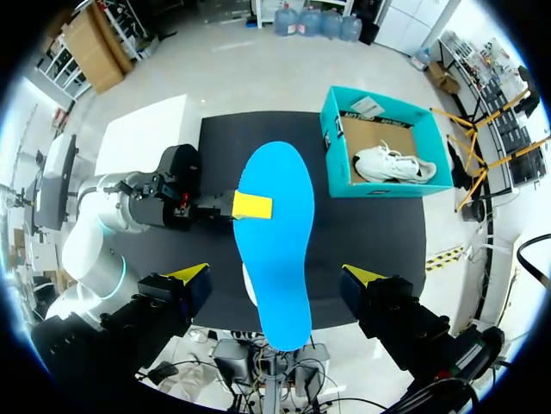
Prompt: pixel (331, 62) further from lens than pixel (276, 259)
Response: Yes

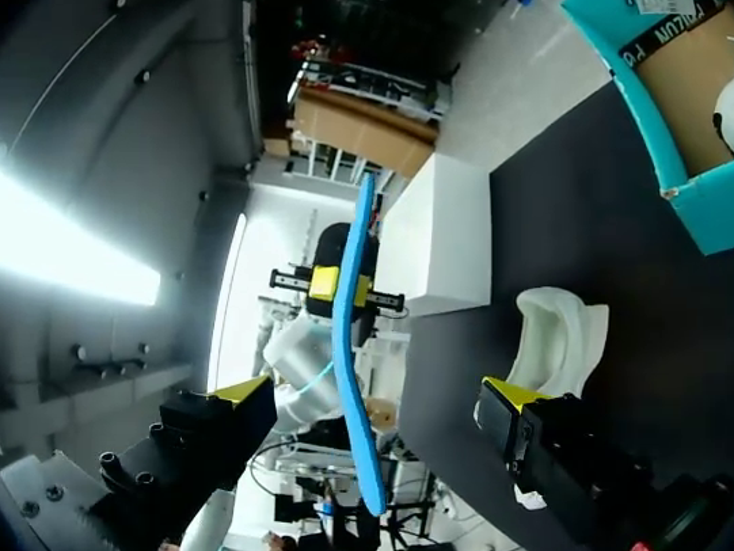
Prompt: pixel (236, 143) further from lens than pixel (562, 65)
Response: Yes

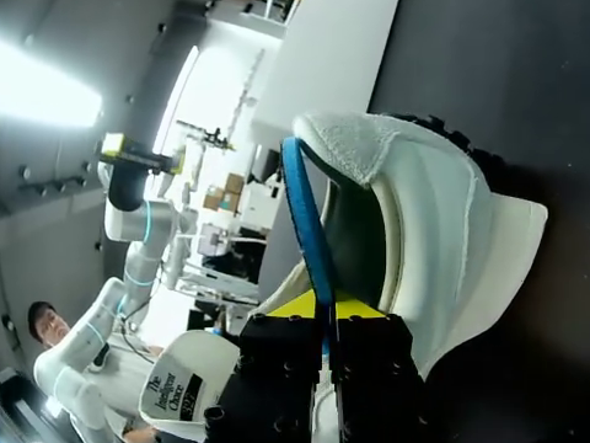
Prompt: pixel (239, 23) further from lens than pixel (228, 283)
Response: Yes

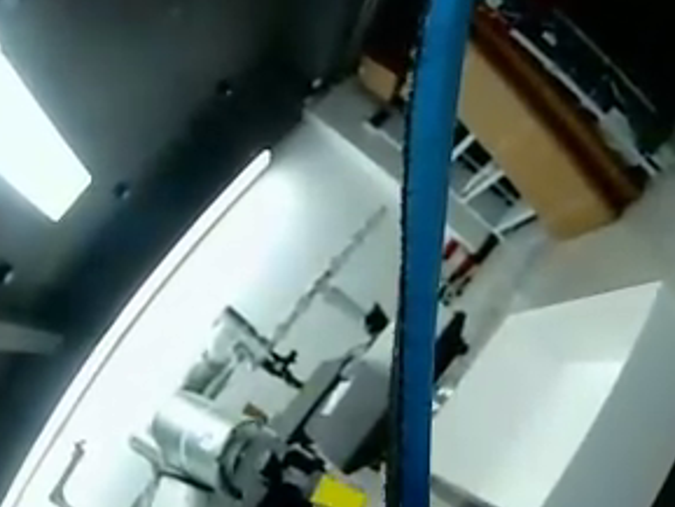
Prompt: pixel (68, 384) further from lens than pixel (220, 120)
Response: No

